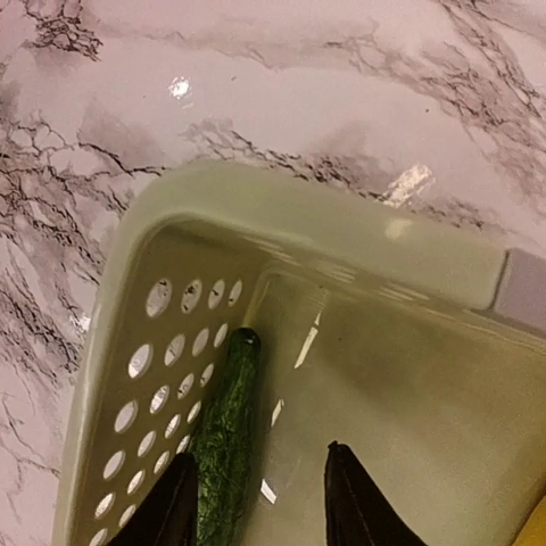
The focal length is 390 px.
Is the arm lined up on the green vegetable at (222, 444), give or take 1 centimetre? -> no
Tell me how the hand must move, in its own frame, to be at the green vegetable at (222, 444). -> left: 1.1 centimetres, down: 2.1 centimetres and forward: 2.6 centimetres
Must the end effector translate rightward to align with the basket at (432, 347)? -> yes
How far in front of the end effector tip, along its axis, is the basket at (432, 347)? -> 4.1 centimetres
